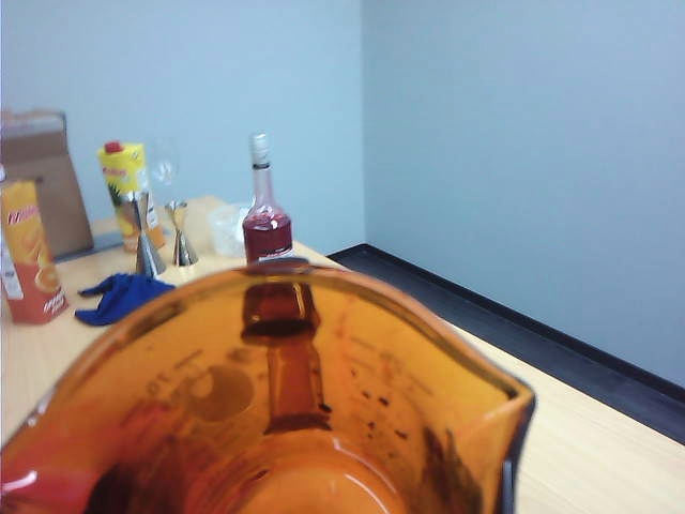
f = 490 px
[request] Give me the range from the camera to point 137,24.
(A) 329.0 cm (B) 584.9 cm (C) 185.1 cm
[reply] C
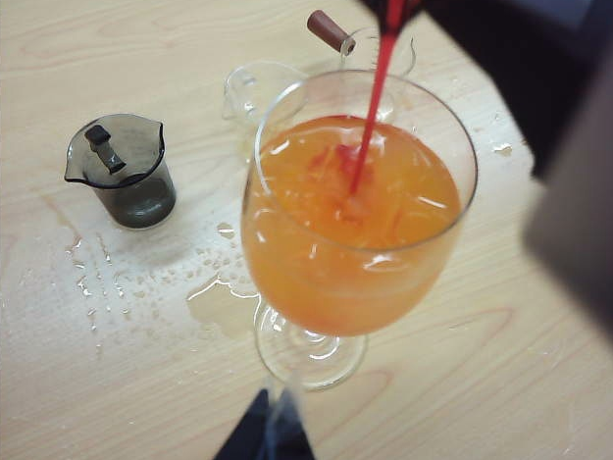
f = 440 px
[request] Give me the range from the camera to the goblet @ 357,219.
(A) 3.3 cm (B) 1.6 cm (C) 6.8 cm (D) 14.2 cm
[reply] D
